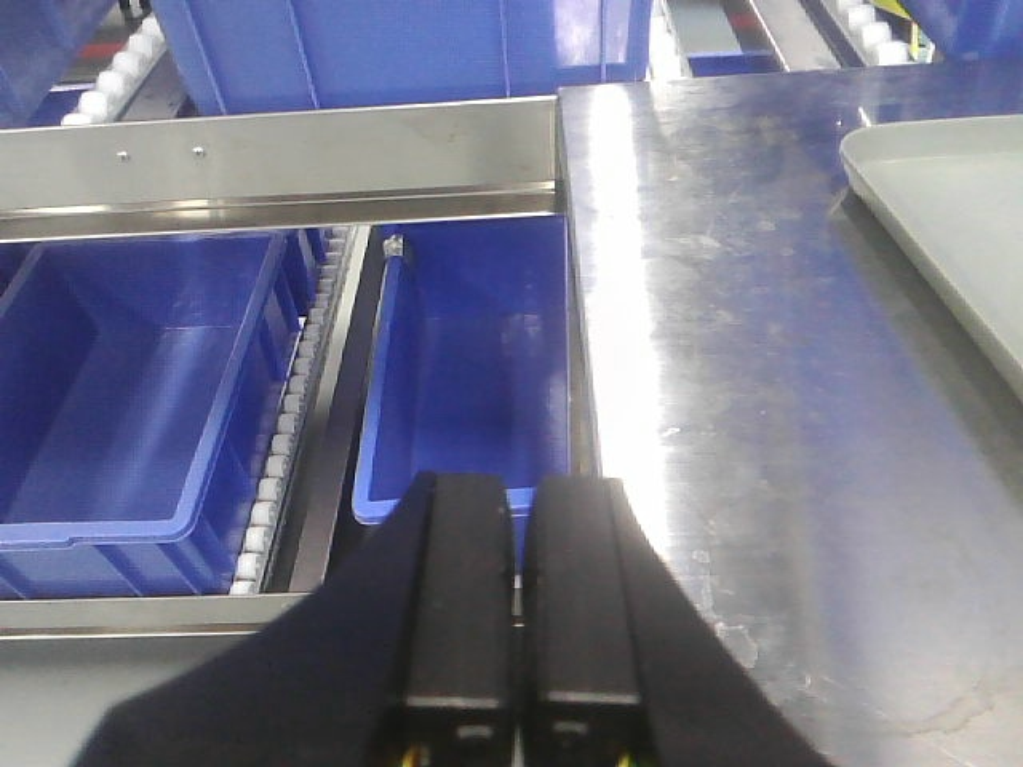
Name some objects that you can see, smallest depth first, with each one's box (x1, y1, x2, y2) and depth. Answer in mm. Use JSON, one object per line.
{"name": "gray tray", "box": [841, 115, 1023, 398], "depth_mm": 367}
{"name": "blue plastic bin", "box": [153, 0, 651, 115], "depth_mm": 525}
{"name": "blue plastic bin", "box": [0, 233, 299, 598], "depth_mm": 1086}
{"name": "blue plastic bin", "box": [353, 217, 569, 524], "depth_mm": 1087}
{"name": "blue plastic bin", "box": [285, 230, 320, 315], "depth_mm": 1133}

